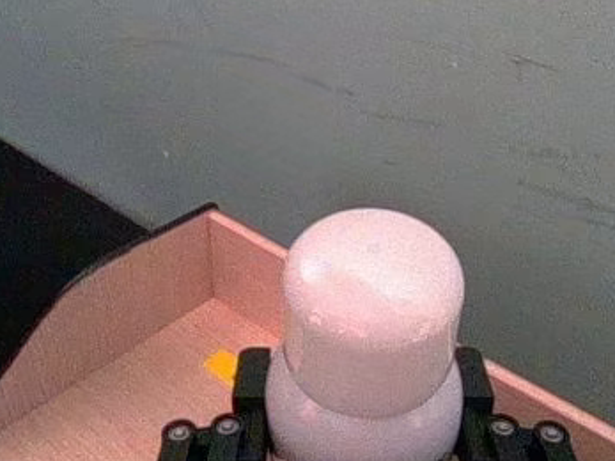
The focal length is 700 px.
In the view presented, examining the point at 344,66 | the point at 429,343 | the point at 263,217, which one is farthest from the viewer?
the point at 263,217

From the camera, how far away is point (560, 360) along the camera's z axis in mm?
365

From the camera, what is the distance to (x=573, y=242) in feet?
1.075

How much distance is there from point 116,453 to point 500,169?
0.215 meters

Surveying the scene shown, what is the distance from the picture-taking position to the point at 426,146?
36.1 centimetres

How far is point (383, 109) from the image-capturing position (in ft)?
1.211

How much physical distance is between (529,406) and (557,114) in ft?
0.417

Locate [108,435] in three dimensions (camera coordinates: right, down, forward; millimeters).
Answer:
(-84, 87, 310)

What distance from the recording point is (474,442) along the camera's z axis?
145 millimetres

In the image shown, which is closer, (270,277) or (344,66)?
(270,277)

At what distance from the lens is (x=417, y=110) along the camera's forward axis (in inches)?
13.94

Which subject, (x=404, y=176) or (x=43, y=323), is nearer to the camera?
(x=43, y=323)

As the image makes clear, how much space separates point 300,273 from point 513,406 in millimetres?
167

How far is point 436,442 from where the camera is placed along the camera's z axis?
0.453ft

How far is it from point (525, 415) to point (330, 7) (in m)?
0.222

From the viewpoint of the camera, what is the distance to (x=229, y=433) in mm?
144

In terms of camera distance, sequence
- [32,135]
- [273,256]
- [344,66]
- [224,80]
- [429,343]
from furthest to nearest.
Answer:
[32,135]
[224,80]
[344,66]
[273,256]
[429,343]

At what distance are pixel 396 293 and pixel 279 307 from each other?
0.228 meters

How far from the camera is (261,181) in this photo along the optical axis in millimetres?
468

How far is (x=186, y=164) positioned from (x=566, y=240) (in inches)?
11.38

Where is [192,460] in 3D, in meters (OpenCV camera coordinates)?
(-0.022, 0.044, 0.141)

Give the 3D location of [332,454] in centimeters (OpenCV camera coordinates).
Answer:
(0.5, 4.2, 13.6)

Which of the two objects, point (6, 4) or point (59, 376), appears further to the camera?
point (6, 4)
